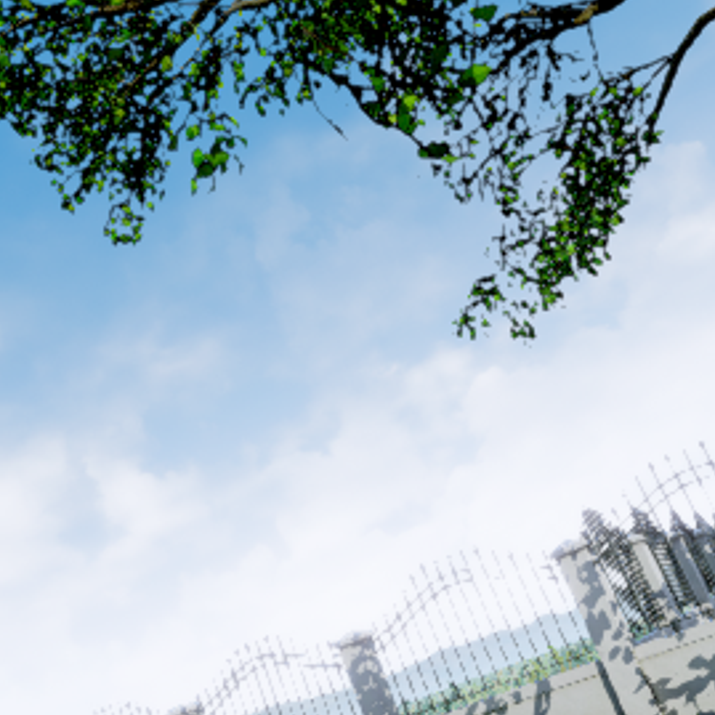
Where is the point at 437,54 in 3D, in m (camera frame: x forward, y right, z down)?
(6.40, 0.54, -2.08)

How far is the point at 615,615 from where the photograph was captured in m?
9.50

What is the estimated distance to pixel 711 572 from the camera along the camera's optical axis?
1749 centimetres

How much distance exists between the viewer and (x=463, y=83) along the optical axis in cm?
649

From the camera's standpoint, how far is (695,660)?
9086mm

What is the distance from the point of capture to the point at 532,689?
9821 mm

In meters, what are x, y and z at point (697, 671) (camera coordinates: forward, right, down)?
(9.06, 3.66, 3.45)

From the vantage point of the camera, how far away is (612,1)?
2079 centimetres

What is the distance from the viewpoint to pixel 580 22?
2046cm

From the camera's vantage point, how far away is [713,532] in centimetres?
2076

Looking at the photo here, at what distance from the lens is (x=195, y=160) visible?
1104 centimetres
